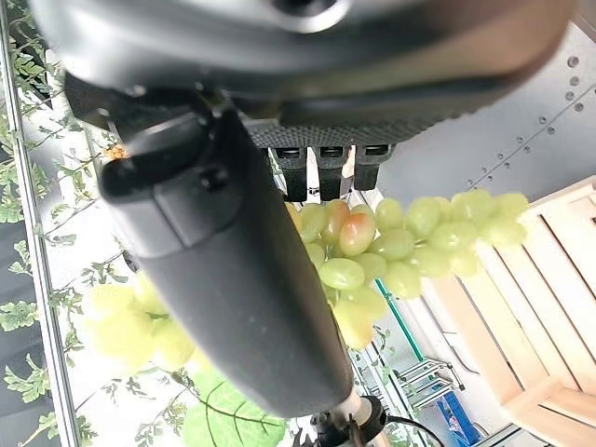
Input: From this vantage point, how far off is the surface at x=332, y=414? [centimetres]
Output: Seen from the camera, the surface at x=332, y=414 lies at a depth of 21.3 cm.
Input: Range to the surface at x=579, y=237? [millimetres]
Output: The range from the camera to the surface at x=579, y=237 is 406 mm.
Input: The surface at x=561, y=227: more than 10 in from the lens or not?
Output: yes
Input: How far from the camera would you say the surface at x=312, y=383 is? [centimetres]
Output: The distance between the lens and the surface at x=312, y=383 is 8.8 cm.
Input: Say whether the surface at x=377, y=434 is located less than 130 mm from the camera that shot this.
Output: no
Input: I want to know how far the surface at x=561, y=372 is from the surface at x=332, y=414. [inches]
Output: Measured point to point, the surface at x=561, y=372 and the surface at x=332, y=414 are 24.0 in apart.
